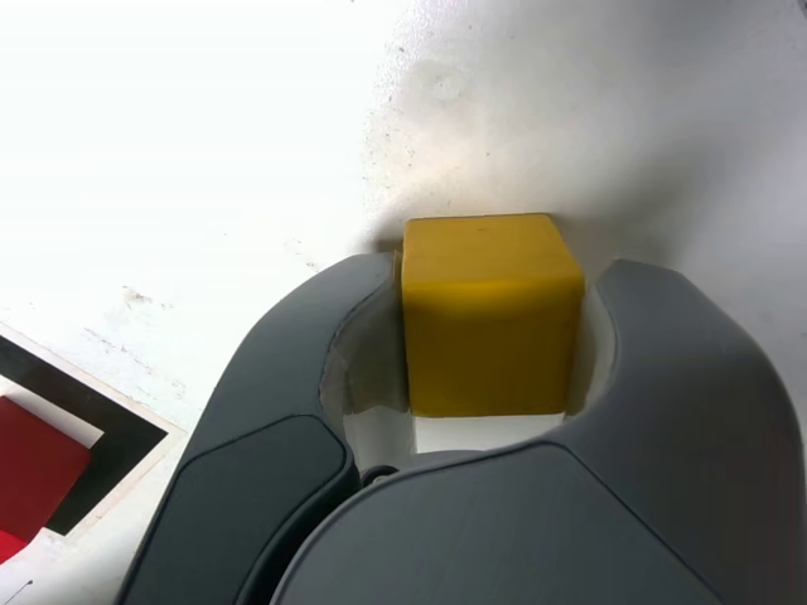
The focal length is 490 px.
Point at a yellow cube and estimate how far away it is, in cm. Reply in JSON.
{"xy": [494, 284], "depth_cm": 10.2}
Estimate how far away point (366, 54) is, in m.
0.12
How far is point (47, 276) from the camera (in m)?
0.15
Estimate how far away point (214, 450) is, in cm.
7.2
